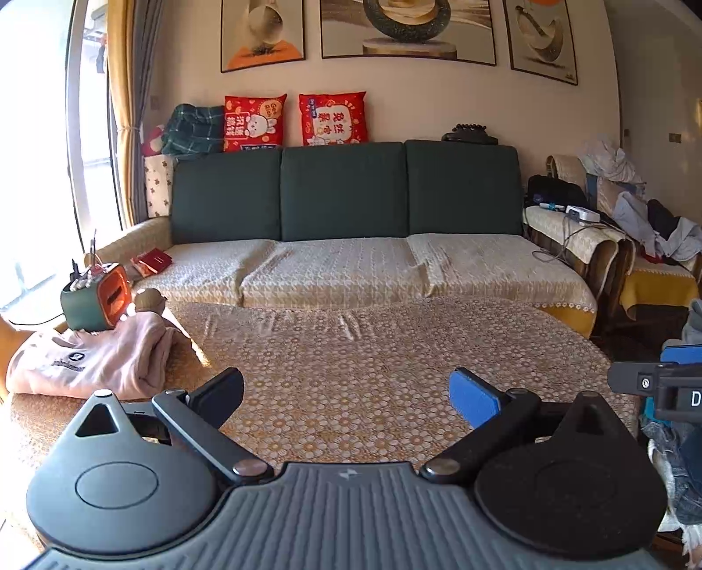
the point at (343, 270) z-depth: 1.15m
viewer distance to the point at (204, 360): 0.60m
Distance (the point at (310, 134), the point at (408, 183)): 0.56m
